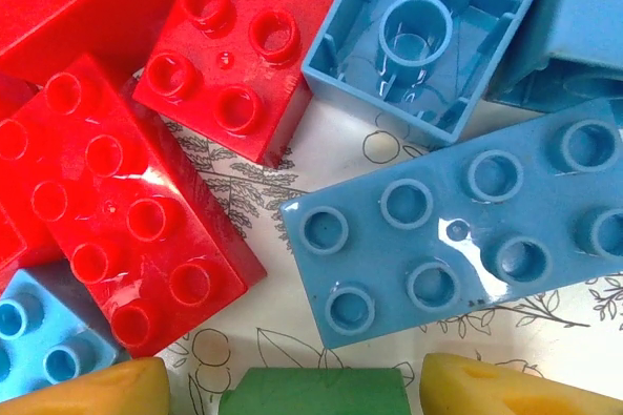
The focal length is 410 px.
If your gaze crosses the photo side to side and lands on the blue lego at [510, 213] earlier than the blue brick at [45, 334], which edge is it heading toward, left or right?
left
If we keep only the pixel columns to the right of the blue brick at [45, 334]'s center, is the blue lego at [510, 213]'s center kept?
yes
